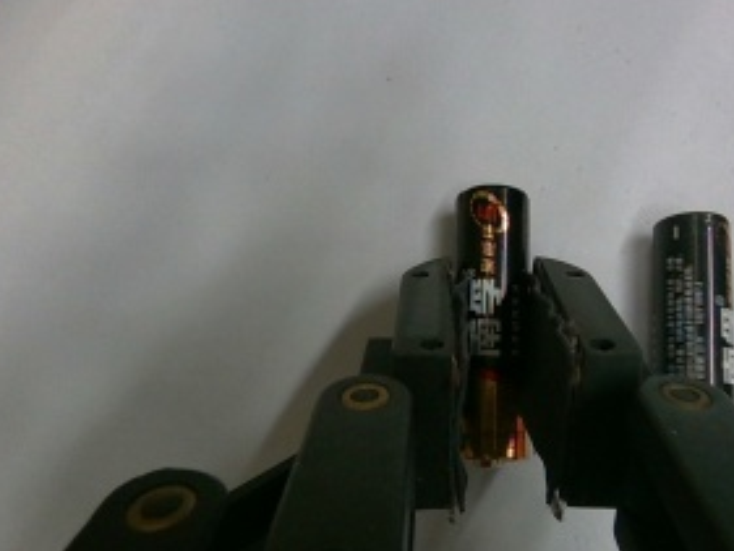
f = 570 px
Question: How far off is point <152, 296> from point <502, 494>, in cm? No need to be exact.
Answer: 7 centimeters

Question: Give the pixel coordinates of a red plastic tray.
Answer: red plastic tray not found

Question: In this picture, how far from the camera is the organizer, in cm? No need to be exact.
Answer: not in the image

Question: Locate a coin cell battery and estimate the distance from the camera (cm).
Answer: no coin cell battery in this image

